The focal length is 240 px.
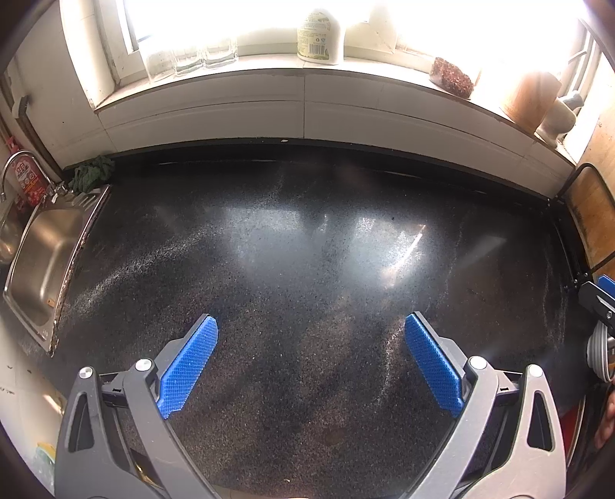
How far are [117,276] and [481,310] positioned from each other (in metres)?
0.565

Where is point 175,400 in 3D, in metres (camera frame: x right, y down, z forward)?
(-0.048, 0.055, 0.062)

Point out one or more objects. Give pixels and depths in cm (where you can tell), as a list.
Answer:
- white bottle (318, 34)
- steel sink (42, 261)
- green cloth (92, 172)
- dark speckled countertop (307, 238): 32.6 cm

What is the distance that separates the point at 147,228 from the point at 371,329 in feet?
1.239

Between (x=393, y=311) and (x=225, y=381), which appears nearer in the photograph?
(x=225, y=381)

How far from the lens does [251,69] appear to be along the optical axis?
0.859 ft

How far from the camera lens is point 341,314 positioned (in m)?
0.276

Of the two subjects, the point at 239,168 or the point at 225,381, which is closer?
the point at 225,381

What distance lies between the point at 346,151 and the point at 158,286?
364 millimetres

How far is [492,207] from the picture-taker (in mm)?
375

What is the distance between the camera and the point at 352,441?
0.199 m

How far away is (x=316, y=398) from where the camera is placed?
226 millimetres

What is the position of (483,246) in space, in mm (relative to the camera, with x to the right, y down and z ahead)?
(304, -4, 328)

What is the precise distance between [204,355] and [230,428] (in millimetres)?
194

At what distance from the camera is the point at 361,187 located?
376mm

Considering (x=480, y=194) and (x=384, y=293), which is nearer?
(x=384, y=293)

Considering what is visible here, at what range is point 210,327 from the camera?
0.350ft

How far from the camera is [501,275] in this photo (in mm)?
302
